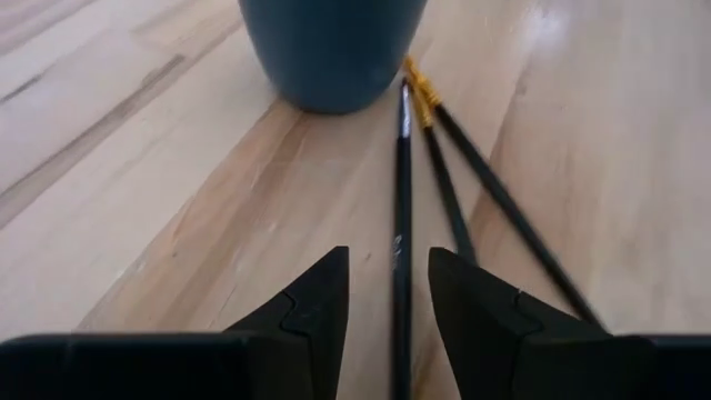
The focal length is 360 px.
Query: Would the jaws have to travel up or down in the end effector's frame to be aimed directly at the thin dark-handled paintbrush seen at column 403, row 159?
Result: up
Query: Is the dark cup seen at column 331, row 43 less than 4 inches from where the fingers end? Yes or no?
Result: yes
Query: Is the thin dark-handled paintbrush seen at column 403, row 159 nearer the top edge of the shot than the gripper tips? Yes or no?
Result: yes
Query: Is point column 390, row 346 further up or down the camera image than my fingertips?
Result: down
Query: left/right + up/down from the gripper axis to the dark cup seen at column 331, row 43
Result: left: 0.8 inches, up: 2.5 inches
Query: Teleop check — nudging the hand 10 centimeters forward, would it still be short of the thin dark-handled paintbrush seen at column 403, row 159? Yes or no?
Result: no
